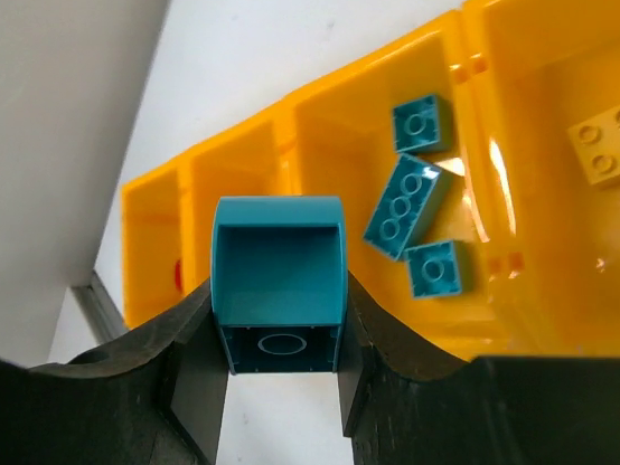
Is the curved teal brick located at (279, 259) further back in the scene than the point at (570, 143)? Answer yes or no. No
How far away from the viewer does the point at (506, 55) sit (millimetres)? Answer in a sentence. In camera coordinates, the point at (506, 55) has a depth of 207 millimetres.
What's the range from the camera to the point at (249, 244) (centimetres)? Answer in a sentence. Looking through the camera, the point at (249, 244) is about 12 centimetres away.
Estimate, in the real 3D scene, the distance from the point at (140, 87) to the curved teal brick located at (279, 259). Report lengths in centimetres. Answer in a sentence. The distance from the point at (140, 87) to the curved teal brick located at (279, 259) is 61 centimetres.
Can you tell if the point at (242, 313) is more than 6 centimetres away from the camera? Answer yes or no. Yes
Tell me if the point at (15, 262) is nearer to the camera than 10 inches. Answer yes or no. No
